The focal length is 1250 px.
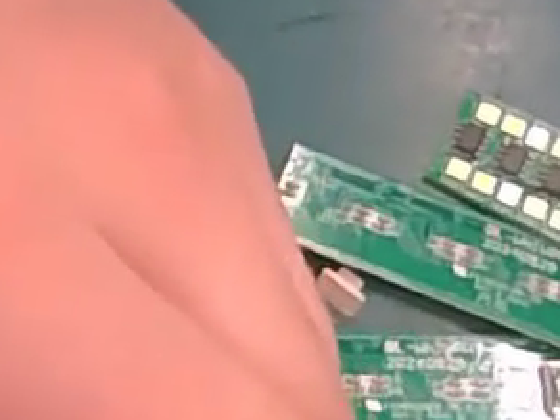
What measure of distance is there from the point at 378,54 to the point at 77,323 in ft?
0.380

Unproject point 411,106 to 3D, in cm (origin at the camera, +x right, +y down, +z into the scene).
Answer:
(2.2, -1.7, 20.7)

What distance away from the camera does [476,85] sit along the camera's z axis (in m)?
0.208

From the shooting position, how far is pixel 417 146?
20.5 centimetres

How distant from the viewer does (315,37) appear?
211 mm

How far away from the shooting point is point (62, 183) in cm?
10.8

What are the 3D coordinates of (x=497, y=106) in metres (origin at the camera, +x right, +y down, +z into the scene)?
(0.036, -0.017, 0.205)

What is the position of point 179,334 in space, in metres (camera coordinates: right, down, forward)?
(-0.009, 0.011, 0.109)

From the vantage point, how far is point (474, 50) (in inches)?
8.26

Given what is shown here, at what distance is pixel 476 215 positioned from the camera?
0.661 feet

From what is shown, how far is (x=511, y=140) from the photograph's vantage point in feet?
0.668

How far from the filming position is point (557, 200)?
20.1cm

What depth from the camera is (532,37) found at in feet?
0.687
